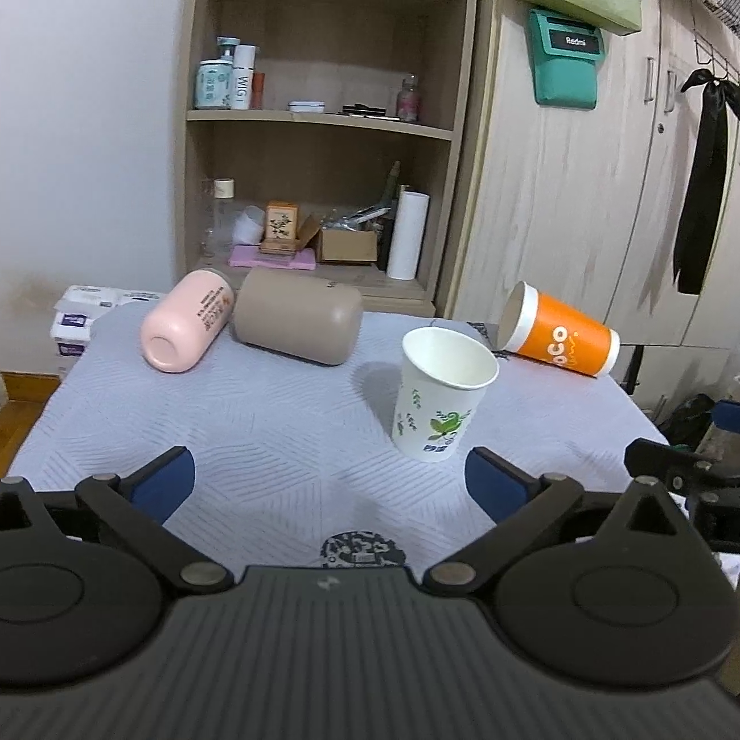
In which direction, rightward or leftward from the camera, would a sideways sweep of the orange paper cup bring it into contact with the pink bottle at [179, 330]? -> Leftward.
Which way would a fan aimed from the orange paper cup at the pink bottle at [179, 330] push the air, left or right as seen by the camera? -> Left.
